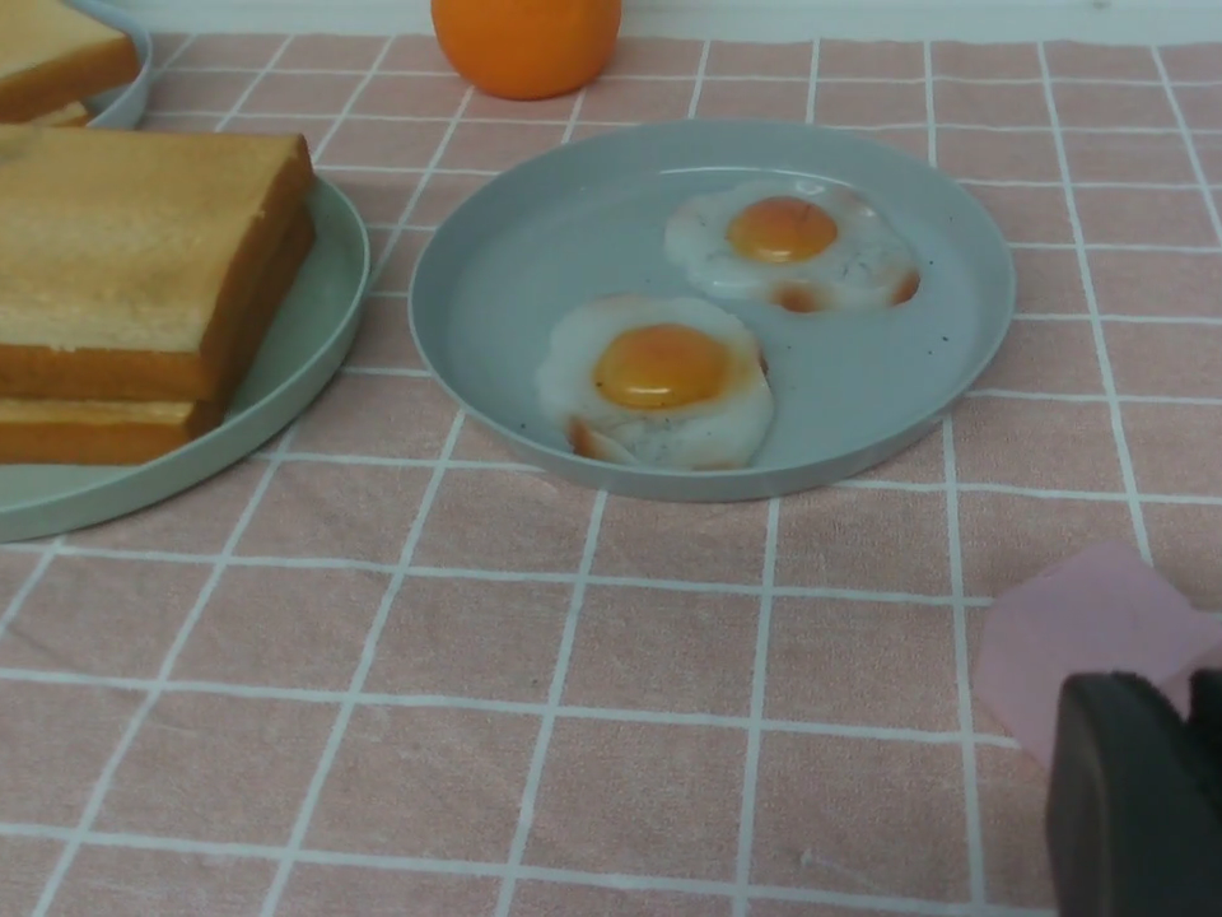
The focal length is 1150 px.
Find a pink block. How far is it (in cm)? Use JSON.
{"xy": [1090, 619], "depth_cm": 23.5}
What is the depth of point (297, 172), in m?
0.377
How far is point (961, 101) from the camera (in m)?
0.469
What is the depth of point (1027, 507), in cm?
30.8
